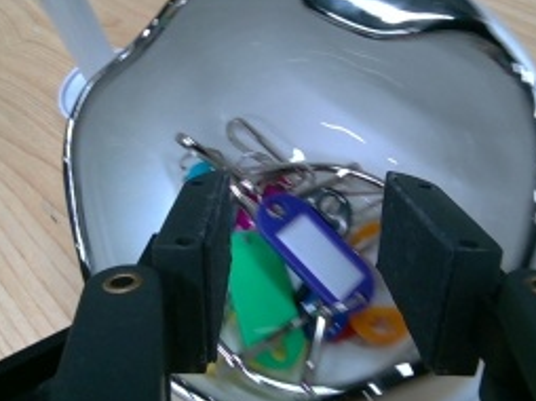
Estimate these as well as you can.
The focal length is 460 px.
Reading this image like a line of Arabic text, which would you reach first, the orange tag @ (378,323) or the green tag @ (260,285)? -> the orange tag
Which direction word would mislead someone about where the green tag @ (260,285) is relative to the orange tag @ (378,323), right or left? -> right
